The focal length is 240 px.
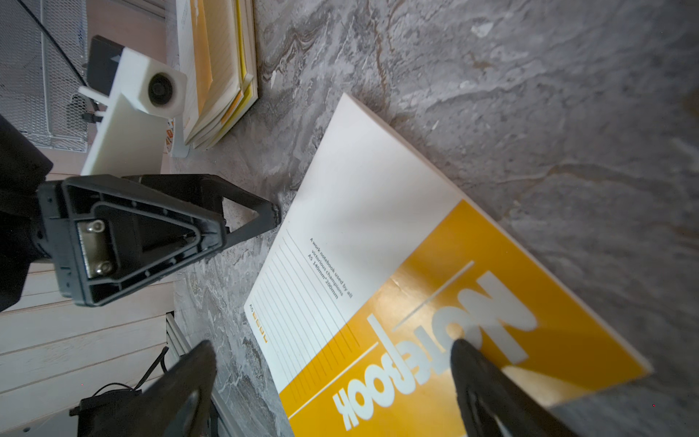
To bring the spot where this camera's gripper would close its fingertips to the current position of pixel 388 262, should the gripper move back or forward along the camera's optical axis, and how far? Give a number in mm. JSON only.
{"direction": "forward", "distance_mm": 27}

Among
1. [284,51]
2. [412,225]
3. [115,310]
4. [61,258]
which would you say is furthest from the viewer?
[115,310]

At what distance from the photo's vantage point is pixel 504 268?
8.7 centimetres

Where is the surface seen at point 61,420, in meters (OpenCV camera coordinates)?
(-0.322, 0.224, 0.287)

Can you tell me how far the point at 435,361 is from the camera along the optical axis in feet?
0.349

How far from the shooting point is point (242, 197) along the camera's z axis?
0.625ft

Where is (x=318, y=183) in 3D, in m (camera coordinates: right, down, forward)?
(-0.012, -0.020, 0.159)

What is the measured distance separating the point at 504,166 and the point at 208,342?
0.408 feet

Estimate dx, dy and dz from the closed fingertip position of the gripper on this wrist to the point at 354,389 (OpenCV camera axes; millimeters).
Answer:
(10, 43, 46)

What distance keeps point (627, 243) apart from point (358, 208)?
0.317 feet

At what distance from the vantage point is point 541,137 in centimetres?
7.9

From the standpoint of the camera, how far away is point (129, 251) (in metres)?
0.148

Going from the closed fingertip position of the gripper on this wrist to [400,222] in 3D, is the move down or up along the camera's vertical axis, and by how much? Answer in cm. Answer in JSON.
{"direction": "up", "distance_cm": 4.8}

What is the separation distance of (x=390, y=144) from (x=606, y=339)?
9.6 cm

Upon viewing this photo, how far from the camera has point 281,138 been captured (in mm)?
197

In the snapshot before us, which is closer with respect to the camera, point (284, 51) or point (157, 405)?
point (157, 405)

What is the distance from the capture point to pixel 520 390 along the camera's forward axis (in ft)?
0.223

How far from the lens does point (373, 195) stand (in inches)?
5.02

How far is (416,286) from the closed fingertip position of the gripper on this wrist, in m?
0.045

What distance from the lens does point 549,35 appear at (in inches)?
3.05

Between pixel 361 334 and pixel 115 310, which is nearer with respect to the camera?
pixel 361 334

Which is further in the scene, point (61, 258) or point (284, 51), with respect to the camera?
point (284, 51)

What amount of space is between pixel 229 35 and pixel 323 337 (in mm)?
234

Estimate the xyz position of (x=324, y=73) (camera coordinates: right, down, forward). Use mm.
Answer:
(-8, -85, 157)

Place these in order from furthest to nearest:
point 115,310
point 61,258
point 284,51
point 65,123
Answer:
point 115,310 → point 65,123 → point 284,51 → point 61,258

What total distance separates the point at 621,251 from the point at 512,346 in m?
0.042
